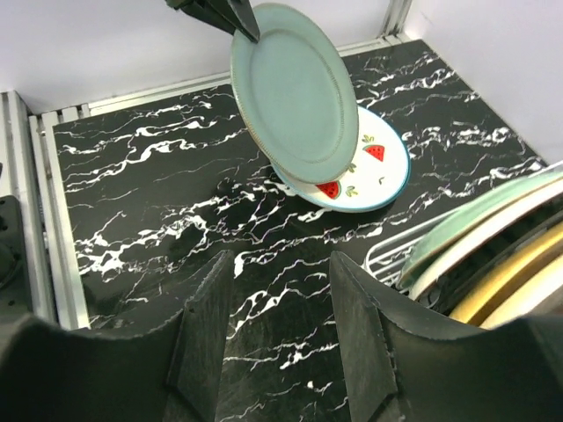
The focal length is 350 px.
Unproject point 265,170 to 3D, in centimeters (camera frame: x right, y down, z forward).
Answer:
(-2.9, -6.4, 50.3)

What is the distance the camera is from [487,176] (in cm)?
53.4

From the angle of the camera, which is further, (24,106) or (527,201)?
(24,106)

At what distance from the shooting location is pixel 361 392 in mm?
93

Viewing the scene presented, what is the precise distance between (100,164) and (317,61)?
0.330 meters

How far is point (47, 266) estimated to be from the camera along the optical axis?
41.0 cm

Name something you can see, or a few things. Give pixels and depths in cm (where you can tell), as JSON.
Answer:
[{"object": "aluminium rail", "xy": [49, 210], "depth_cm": 44.9}, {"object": "white wire dish rack", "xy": [386, 252]}, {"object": "pale green plate", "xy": [295, 91], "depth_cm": 41.2}]

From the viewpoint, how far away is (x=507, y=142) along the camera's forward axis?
0.575m

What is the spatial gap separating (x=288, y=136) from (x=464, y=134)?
0.346m

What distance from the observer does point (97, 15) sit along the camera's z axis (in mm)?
507

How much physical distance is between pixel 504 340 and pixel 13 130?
643 millimetres

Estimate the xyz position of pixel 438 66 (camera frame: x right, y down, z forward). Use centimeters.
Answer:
(29.9, -29.0, 66.6)

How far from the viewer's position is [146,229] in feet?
1.447

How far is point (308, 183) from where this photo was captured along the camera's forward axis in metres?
0.425

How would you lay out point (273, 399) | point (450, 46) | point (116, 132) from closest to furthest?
point (273, 399), point (116, 132), point (450, 46)

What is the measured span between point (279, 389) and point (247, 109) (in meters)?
0.297

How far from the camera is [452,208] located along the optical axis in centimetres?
49.6

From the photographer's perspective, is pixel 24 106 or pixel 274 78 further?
pixel 24 106
